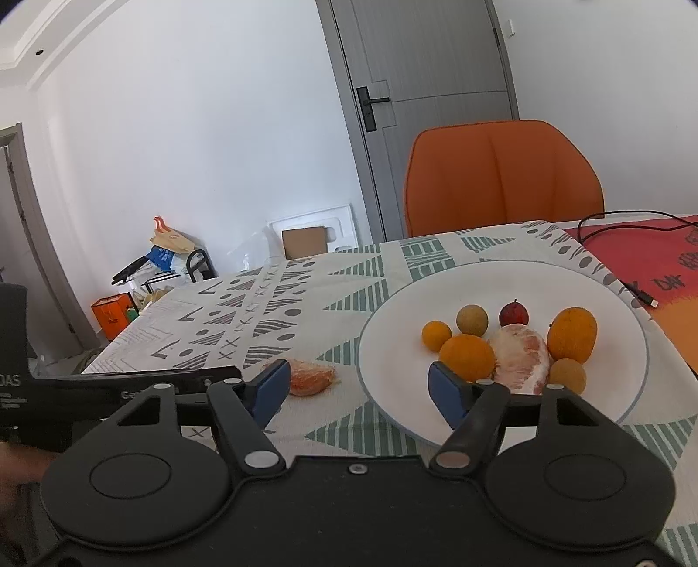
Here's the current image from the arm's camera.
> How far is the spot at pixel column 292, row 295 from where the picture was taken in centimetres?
39.5 centimetres
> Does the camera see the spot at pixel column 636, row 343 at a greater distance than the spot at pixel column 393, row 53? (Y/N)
N
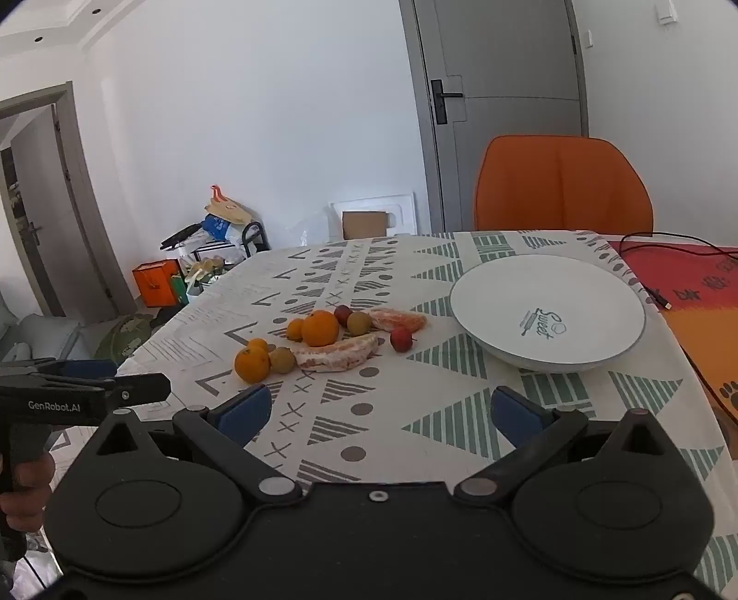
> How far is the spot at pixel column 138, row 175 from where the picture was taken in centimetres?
188.2 centimetres
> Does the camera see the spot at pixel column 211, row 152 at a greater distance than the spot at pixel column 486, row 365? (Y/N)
Y
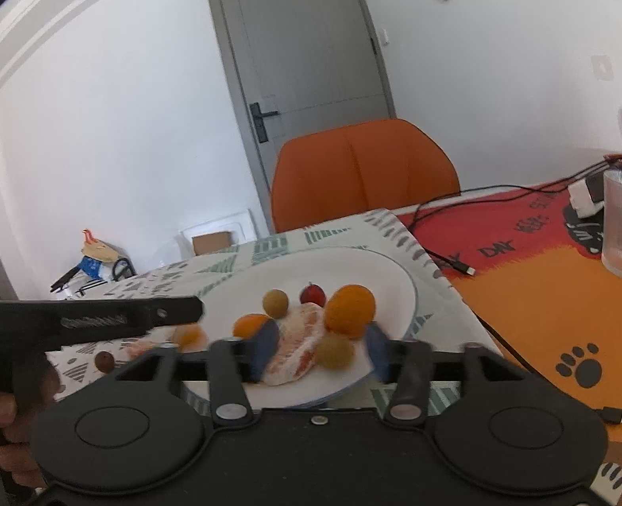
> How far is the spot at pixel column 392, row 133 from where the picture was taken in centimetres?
71.1 centimetres
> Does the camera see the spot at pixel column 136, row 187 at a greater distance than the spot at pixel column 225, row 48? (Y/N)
Y
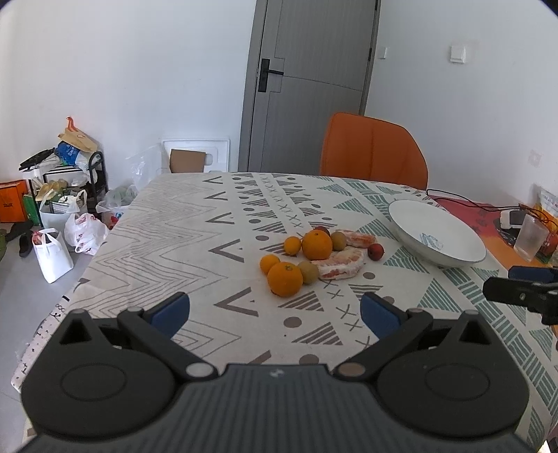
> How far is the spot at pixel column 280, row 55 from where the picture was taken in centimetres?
138.6 centimetres
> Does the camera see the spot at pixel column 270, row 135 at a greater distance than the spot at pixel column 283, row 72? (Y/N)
Y
